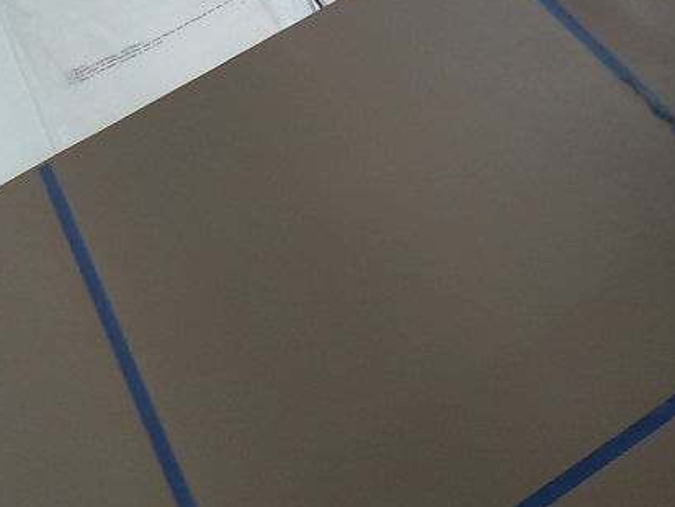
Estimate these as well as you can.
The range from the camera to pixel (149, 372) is 51.8 cm.
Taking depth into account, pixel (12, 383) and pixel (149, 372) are 9.5 cm apart.
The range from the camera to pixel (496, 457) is 45.5 cm.
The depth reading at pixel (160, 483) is 48.6 cm.
